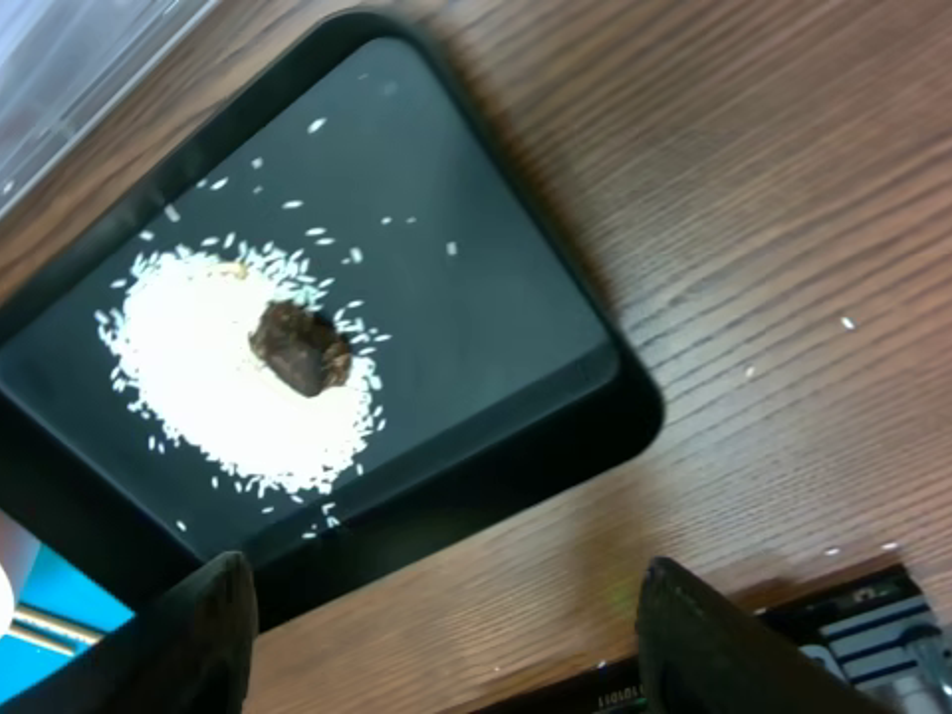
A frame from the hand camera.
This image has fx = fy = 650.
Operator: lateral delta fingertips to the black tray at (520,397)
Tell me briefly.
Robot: Approximately 3.3cm to the right.
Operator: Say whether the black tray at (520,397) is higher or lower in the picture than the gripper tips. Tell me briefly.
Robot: In the picture, the black tray at (520,397) appears higher than the gripper tips.
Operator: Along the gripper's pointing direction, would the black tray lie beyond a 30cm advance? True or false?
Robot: False
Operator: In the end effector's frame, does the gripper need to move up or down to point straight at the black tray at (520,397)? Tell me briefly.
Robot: It's down in the gripper's frame.
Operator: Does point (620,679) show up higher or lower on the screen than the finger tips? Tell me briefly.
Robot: Point (620,679) is lower in the image.
